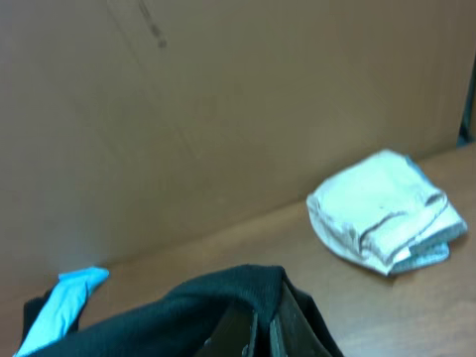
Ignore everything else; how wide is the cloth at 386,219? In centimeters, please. 27.8 cm.
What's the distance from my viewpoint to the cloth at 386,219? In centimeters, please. 65.2 cm.
